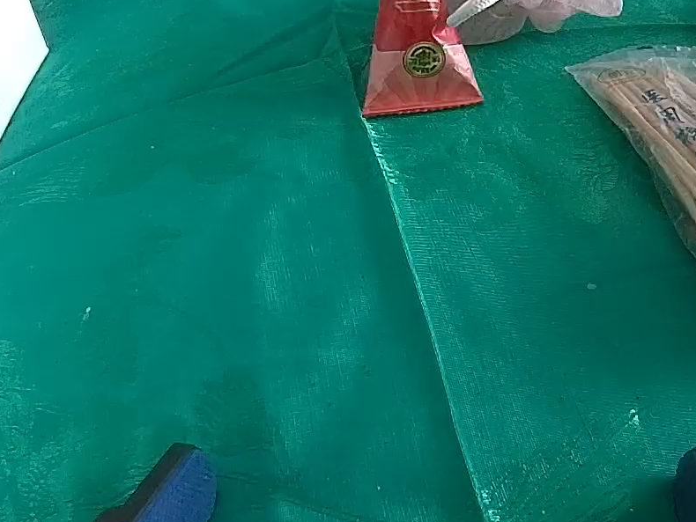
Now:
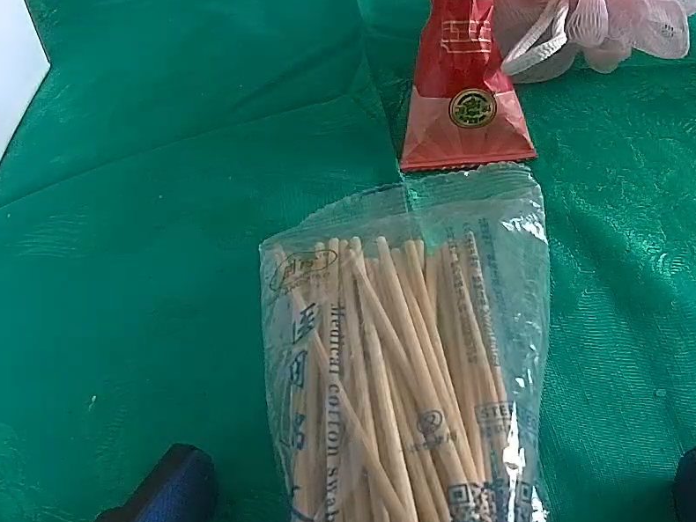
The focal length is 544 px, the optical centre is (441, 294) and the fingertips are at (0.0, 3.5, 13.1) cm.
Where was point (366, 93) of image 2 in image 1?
[335, 57]
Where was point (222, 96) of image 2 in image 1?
[213, 71]
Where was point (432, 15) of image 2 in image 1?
out of view
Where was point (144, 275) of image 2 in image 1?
[144, 213]
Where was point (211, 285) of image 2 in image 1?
[196, 212]
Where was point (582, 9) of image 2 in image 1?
out of view
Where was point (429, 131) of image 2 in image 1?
[387, 81]
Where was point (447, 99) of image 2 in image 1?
[402, 52]
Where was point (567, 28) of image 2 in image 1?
out of view
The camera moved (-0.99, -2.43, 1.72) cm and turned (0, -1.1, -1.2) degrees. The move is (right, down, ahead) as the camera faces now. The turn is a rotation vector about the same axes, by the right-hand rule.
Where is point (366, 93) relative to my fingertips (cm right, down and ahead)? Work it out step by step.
Match in image 1: (335, 57)
Lens distortion: too large to triangulate
Depth ≈ 18.7 cm
Right of the camera ≈ -2.7 cm
Down from the camera ≈ -7.3 cm
From the fingertips = (right, down, depth) − fingertips = (-2.7, -7.3, 18.7) − (0.0, 3.5, 13.1) = (-2.7, -10.8, 5.6) cm
Would closing now pinch that exact spot? no
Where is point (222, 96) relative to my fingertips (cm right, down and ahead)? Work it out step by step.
Match in image 1: (213, 71)
Lens distortion: too large to triangulate
Depth ≈ 19.2 cm
Right of the camera ≈ -8.7 cm
Down from the camera ≈ -7.8 cm
From the fingertips = (right, down, depth) − fingertips = (-8.7, -7.8, 19.2) − (0.0, 3.5, 13.1) = (-8.7, -11.3, 6.1) cm
Would closing now pinch that exact spot? no
